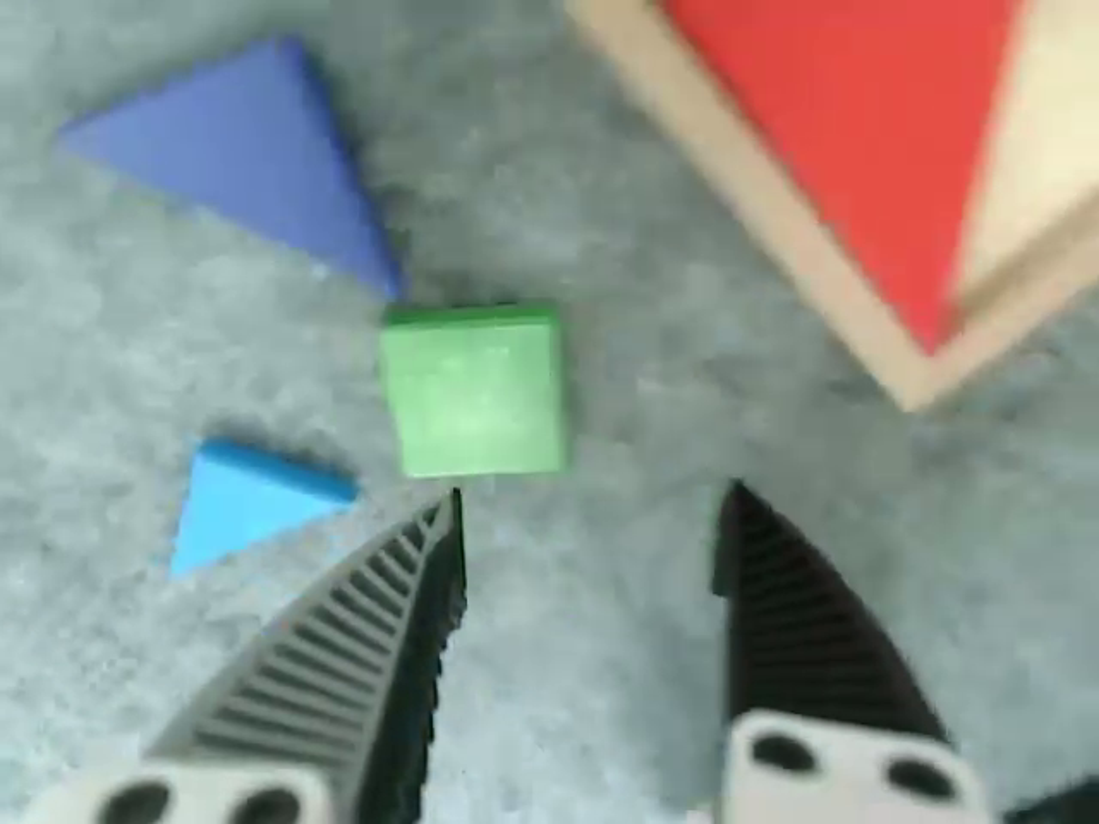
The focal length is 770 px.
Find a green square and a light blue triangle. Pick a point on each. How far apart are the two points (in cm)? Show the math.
Green square: pixel (473, 388), depth ≈ 15.2 cm
Light blue triangle: pixel (249, 502), depth ≈ 16.6 cm
Difference across the image ≈ 5.4 cm
Depth difference = 16.6 - 15.2 = 1.4 cm
Total distance = √(difference across the image² + depth difference²) = √(5.4² + 1.4²) = 5.6 cm
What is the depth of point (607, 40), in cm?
13.3
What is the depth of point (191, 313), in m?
0.16
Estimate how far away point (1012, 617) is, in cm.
19.8
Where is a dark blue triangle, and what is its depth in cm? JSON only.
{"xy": [249, 145], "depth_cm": 13.6}
